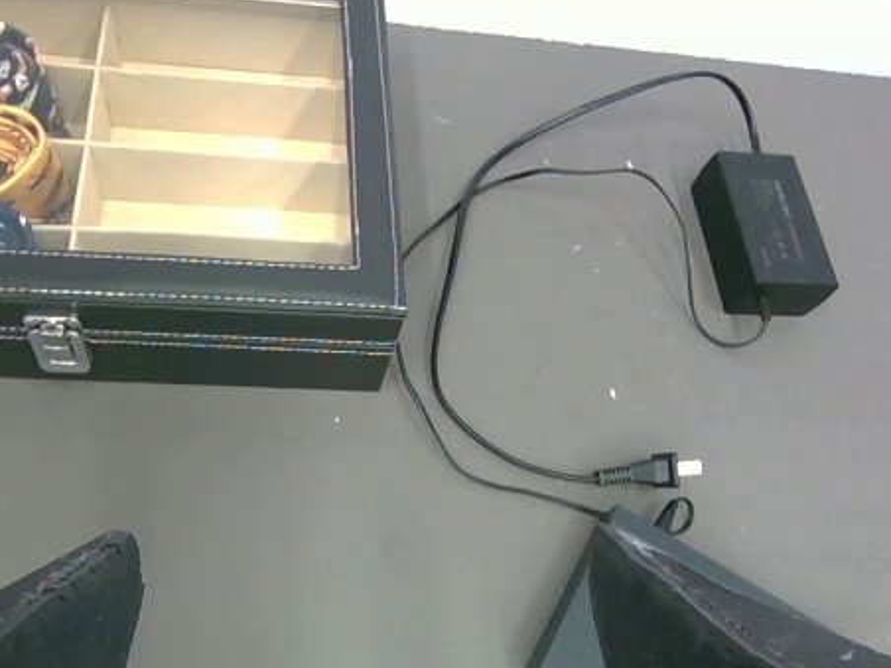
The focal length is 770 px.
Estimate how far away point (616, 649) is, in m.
0.131
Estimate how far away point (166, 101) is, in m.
0.467
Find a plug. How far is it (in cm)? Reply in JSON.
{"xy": [665, 467], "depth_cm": 43.1}
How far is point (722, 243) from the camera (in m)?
0.498
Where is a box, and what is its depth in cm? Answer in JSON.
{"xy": [121, 176], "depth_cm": 44.3}
